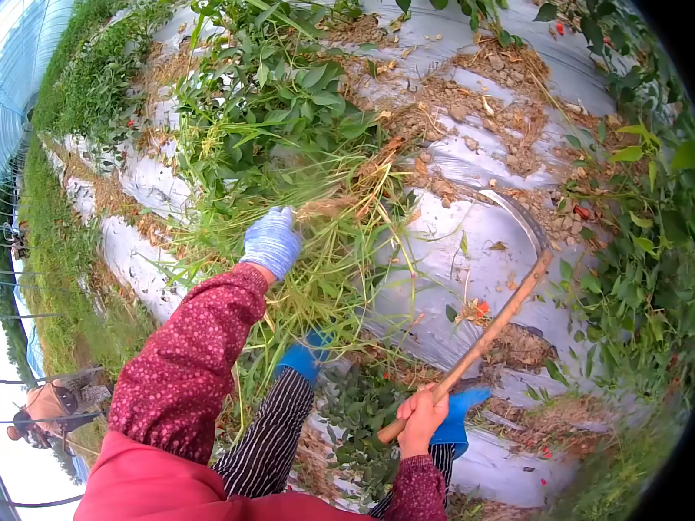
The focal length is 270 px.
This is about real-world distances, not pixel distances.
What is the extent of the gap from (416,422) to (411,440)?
3.4 cm

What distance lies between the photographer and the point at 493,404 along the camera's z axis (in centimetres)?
68.5

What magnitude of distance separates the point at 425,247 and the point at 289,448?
0.523 meters

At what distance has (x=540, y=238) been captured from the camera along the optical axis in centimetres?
42.4

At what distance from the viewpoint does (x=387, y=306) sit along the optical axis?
0.618 m

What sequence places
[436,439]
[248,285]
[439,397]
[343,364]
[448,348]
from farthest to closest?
[343,364], [448,348], [436,439], [439,397], [248,285]

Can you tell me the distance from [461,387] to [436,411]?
1.252ft

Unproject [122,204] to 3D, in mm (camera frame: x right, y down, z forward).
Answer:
(-1319, -340, 1141)

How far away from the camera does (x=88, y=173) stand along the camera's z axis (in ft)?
4.471

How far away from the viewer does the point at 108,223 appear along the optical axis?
116.8cm

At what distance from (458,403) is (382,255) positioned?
18.58 inches

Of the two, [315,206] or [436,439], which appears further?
[436,439]

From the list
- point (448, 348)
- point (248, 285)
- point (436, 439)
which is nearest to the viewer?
point (248, 285)

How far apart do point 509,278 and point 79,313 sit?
7.095 feet

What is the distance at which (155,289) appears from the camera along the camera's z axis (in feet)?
3.219

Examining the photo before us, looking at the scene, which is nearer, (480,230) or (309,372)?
(480,230)

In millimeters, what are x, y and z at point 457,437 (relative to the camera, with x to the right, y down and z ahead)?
(293, 440, 523)

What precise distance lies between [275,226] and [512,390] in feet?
2.588

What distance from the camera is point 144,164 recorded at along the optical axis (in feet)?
2.914

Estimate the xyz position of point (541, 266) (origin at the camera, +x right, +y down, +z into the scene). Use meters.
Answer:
(0.362, 0.012, 0.397)

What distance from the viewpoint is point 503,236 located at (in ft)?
1.719

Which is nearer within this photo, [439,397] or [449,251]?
[439,397]

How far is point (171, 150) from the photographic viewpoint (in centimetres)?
82.2
